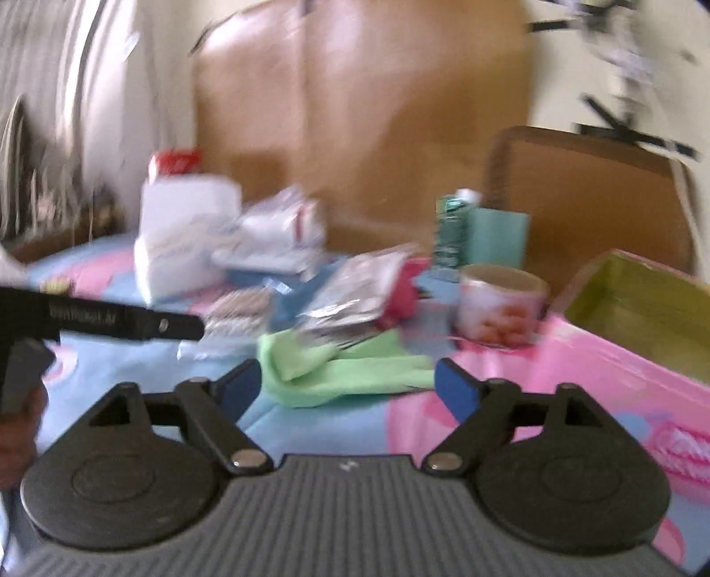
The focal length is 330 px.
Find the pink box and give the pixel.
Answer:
[630,311]

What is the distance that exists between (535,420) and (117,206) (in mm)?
955

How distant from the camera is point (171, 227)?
34.6 cm

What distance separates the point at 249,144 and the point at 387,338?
1.867ft

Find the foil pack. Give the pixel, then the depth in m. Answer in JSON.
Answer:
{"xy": [355, 289], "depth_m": 0.260}

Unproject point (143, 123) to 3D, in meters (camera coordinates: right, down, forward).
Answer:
(-0.550, -0.433, 0.691)

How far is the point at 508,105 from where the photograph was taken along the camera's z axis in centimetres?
38.0

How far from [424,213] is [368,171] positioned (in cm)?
11.7

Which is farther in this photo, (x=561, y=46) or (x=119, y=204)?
(x=119, y=204)

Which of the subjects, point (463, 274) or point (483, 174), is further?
point (483, 174)

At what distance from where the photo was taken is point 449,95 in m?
0.41

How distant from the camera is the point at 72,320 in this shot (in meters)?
0.11

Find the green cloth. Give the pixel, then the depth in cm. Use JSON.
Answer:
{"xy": [342, 373], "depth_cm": 20.8}

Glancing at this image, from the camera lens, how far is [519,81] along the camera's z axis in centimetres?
35.4

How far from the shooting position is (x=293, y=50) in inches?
20.20

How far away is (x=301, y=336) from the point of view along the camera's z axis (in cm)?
24.7

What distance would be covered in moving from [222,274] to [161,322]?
0.742ft

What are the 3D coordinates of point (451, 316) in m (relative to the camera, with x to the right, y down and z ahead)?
(0.104, 0.033, 0.317)

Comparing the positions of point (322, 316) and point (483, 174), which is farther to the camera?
point (483, 174)

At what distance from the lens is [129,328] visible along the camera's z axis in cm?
12.8
